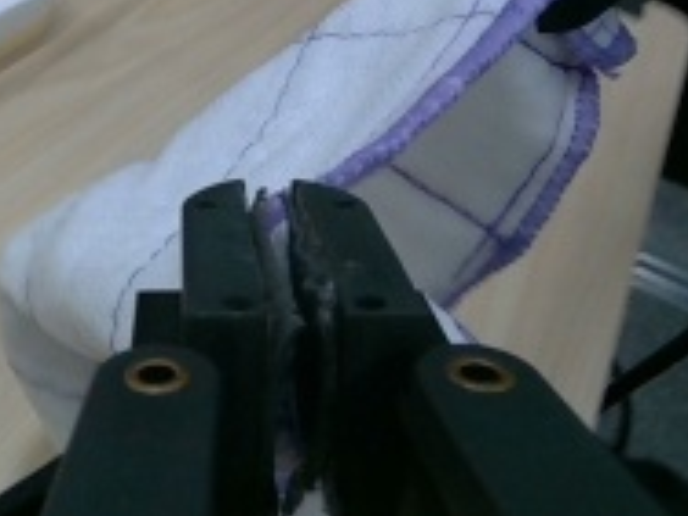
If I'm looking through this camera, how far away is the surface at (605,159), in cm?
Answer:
approximately 40.8cm
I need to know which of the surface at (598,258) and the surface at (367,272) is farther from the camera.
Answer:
the surface at (598,258)
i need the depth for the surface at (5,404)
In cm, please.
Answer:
approximately 22.9cm
